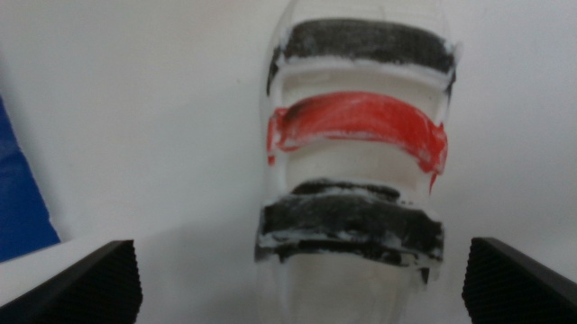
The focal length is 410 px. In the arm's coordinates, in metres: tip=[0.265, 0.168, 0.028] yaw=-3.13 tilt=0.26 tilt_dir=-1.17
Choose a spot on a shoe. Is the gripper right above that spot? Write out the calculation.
Shoe: at (356, 171)
Spot straight below the gripper: (311, 269)
Error right in the picture ≈ 0.012 m
Error up in the picture ≈ 0.029 m
Picture right, in the arm's axes = (cos(yaw), sin(yaw)) = (cos(-3.13), sin(-3.13)) = (-1.000, -0.012)
Picture up, in the arm's axes = (-sin(yaw), cos(yaw)) = (0.012, -1.000)
Move = error right × picture right + error up × picture up = 0.012 × (-1.000, -0.012) + 0.029 × (0.012, -1.000) = (-0.012, -0.029) m
Target = tip + move = (0.265, 0.168) + (-0.012, -0.029) = (0.253, 0.139) m
Length of the move = √((-0.012)² + (-0.029)²) = 0.031 m
Lined up (within 0.02 m)? 0.031 ≥ 0.02, so no
